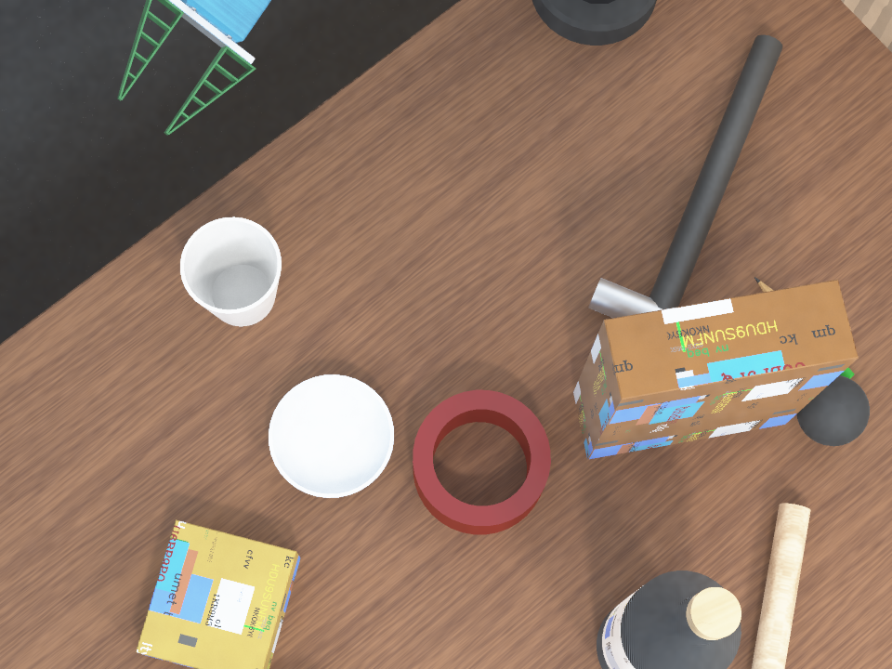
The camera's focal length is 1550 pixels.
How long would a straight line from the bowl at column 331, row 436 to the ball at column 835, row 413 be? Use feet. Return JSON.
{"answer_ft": 1.3}
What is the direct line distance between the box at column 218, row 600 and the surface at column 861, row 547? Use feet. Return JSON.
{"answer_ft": 1.7}
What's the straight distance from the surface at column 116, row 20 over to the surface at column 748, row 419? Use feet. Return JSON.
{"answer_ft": 2.1}
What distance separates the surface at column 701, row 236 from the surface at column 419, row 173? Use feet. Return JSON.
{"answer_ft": 0.8}
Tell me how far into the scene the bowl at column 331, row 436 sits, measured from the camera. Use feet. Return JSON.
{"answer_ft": 4.1}
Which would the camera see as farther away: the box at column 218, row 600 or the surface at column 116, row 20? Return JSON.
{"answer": "surface at column 116, row 20"}
